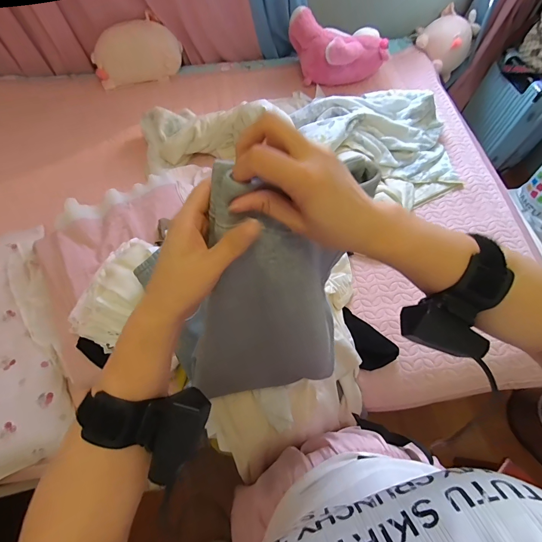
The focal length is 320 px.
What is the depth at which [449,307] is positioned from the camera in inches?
10.57

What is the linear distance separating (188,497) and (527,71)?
84.76 inches

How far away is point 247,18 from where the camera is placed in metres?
1.316

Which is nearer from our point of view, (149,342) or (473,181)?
(149,342)

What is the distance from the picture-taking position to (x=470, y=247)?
0.839 feet

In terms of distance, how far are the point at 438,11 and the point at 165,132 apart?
1.410m

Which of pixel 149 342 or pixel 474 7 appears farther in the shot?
pixel 474 7

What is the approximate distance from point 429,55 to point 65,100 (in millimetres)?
1521

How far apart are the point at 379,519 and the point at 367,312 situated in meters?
0.784

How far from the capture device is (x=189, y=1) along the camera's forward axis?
124.0 centimetres

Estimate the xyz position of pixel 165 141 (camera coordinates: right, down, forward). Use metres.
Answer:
(-0.377, -0.463, 1.142)

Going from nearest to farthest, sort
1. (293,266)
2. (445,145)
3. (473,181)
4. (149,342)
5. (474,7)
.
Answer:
(149,342) < (293,266) < (473,181) < (445,145) < (474,7)

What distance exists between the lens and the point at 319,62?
1.264 meters

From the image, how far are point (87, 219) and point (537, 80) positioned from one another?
5.864ft

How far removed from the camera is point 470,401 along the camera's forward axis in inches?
48.10

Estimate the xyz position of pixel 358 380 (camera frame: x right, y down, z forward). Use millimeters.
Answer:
(240, 300, 876)

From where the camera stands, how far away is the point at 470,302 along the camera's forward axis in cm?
26.0

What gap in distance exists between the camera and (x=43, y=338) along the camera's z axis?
2.763 feet

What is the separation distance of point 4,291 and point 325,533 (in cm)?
103.8

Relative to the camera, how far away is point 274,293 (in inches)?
12.74

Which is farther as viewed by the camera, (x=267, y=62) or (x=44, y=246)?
(x=267, y=62)

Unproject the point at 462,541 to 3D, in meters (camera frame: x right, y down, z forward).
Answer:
(0.110, 0.156, 0.184)

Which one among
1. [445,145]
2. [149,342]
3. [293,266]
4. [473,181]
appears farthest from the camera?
[445,145]
